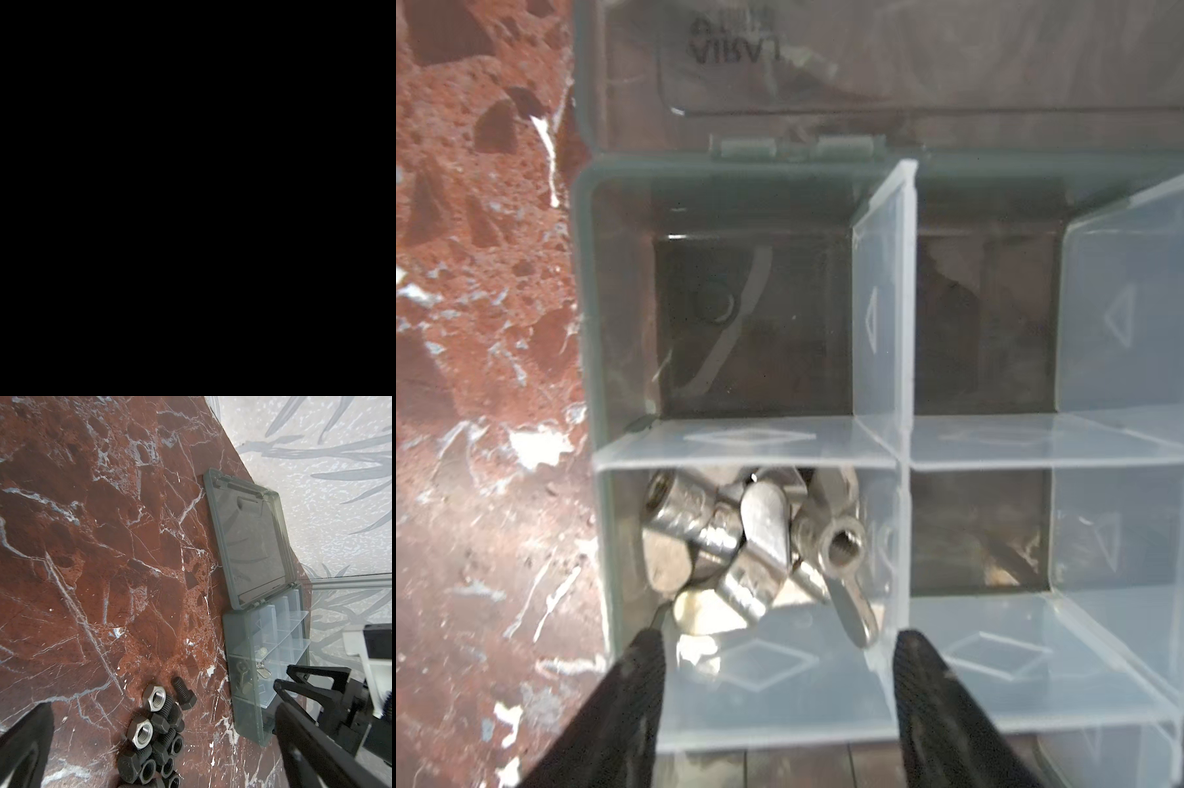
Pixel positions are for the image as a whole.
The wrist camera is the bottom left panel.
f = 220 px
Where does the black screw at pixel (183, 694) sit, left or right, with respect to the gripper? Right.
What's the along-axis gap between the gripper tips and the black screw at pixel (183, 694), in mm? 122 millimeters.
